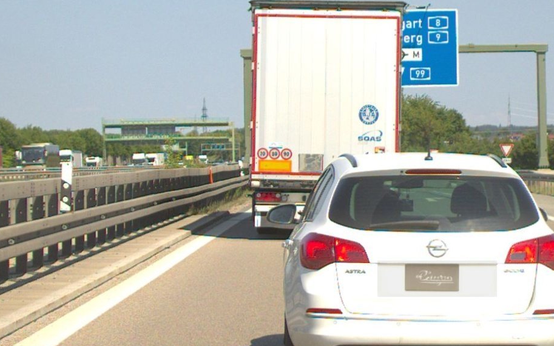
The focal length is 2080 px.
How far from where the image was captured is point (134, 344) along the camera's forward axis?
52.3 feet

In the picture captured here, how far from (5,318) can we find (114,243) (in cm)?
1273

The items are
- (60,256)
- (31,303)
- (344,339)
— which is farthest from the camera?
(60,256)

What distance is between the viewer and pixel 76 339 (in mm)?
16339

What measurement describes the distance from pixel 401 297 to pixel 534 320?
75 centimetres

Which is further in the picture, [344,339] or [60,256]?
[60,256]

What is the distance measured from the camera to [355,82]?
34.4m

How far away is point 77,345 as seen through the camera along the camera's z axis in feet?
51.8

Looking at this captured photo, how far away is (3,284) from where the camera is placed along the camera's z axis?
818 inches

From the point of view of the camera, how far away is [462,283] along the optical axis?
1140 centimetres

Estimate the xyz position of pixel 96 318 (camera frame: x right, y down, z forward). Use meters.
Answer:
(-1.59, 1.28, 18.35)

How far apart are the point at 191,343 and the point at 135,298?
4.84 m

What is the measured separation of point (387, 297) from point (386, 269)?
151 mm

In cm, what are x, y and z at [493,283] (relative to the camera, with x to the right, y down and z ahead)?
(120, 61, 1150)

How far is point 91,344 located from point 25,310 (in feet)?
8.33

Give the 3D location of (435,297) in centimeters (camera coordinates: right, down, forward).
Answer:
(88, 68, 1149)

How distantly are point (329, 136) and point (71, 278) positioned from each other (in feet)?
39.6

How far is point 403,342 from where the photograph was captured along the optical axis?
446 inches

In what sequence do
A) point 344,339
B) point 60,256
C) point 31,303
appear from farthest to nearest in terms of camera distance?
point 60,256 → point 31,303 → point 344,339

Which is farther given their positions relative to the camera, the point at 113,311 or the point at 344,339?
the point at 113,311

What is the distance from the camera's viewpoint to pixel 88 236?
79.5 feet

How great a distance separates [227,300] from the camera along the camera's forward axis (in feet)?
66.7
